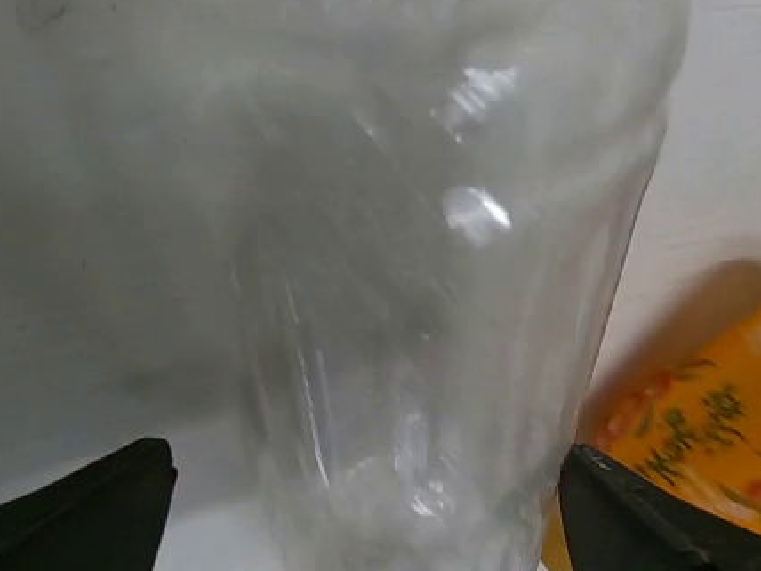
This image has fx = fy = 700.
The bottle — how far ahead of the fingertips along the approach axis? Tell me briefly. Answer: 41mm more.
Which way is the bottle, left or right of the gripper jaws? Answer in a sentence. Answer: I'm going with right.
